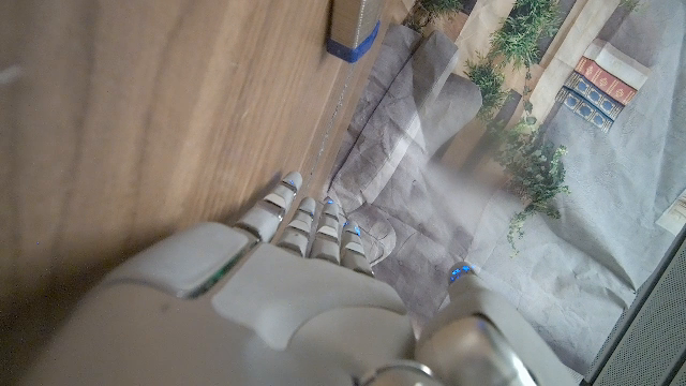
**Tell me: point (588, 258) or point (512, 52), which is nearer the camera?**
Point (512, 52).

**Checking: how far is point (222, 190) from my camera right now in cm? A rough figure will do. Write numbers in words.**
Eleven centimetres.

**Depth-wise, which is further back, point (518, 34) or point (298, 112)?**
Point (518, 34).

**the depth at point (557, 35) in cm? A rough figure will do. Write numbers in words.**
Fifty-one centimetres.

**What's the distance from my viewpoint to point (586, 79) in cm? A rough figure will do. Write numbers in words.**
Fifty-two centimetres.

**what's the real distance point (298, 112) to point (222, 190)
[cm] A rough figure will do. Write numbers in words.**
Eight centimetres.

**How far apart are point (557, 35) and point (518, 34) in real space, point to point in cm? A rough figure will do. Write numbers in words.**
Eight centimetres.

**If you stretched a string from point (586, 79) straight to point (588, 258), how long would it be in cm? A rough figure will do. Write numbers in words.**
Thirty-nine centimetres.

